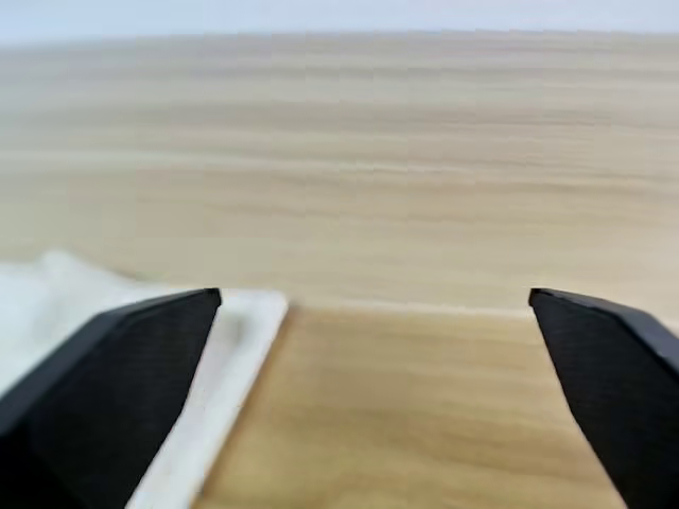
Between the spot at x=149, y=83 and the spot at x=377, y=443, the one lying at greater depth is the spot at x=149, y=83.
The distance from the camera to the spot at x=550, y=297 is 8.8 cm.
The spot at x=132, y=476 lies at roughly 6.1 cm from the camera.
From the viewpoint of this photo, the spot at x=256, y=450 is 10.7 cm away.
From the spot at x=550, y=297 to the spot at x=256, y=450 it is 10.2 cm.
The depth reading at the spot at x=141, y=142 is 27.0 cm.
